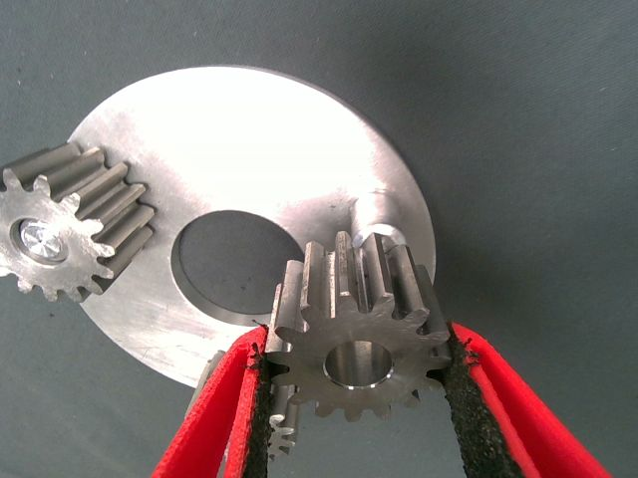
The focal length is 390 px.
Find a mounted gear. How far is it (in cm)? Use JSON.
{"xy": [74, 228], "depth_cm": 10.2}
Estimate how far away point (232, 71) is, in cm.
10.6
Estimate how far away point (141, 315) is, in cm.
15.4
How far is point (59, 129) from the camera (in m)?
0.125
